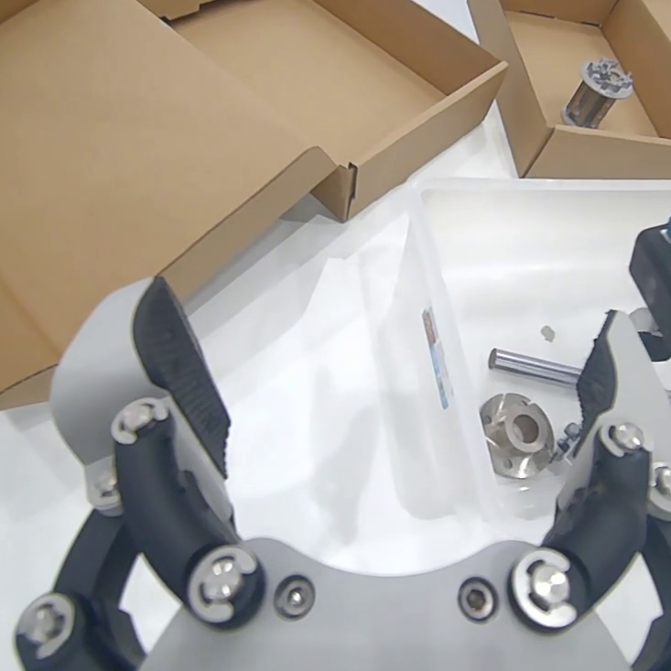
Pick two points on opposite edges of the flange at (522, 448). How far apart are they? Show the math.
Real size ~ 5.6 cm
Endpoints: (508, 393), (530, 479)
Size in pixels = sqrt((530 - 508)**2 + (479 - 393)**2) = 89 px
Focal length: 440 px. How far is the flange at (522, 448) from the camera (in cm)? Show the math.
Depth = focal length * real size / size in pixels = 440 * 5.6 / 89 = 27.7 cm
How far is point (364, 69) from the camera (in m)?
0.454
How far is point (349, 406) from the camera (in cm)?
29.0
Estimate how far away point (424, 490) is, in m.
0.272
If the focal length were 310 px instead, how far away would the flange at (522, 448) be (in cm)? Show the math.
Depth = focal length * real size / size in pixels = 310 * 5.6 / 89 = 19.5 cm
